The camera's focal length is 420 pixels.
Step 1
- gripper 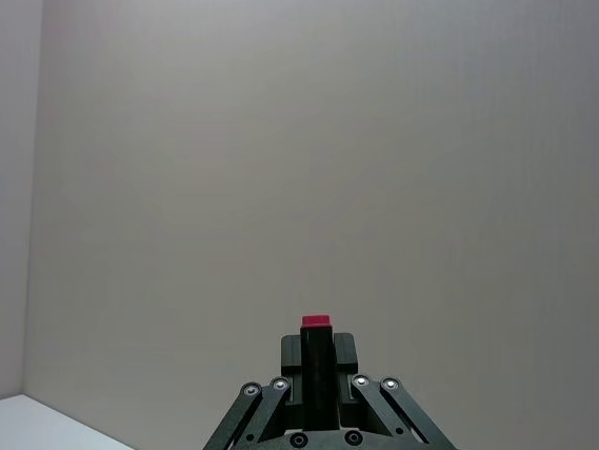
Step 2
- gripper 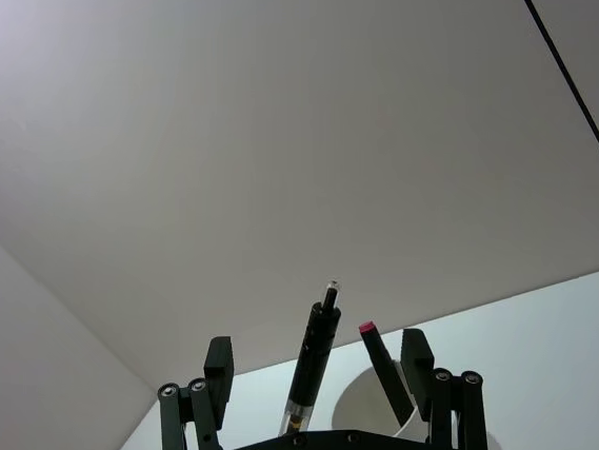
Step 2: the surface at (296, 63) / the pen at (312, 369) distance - 0.37 m
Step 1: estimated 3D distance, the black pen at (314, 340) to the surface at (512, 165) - 0.26 m
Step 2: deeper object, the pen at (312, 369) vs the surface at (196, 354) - the surface at (196, 354)
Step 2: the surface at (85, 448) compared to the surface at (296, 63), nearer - the surface at (296, 63)
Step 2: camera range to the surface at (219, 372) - 0.16 m
